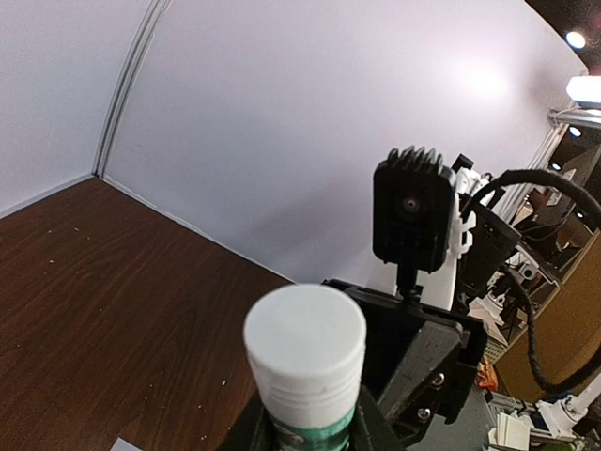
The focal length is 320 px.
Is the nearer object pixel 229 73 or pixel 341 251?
pixel 229 73

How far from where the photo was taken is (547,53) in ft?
1.827

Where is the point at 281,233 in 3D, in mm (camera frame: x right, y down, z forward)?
(-68, -4, 784)

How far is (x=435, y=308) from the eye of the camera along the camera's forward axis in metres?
0.167

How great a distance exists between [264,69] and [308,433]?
72.1 centimetres

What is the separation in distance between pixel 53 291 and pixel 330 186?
60.6 cm

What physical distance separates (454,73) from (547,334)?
2.646m

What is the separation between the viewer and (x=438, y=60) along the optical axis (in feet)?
1.991

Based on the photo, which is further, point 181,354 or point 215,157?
point 215,157

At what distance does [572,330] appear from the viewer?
1.914 m

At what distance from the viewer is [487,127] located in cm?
65.2

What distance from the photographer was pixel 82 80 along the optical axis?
50.3 centimetres

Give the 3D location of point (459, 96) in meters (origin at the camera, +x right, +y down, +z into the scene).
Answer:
(0.352, -0.323, 0.633)

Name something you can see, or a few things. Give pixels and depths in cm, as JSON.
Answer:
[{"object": "white cap", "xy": [305, 342], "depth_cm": 5.7}]

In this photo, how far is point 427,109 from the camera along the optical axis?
651mm

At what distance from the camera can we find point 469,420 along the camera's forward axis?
1.951 ft

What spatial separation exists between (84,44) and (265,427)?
0.724 metres
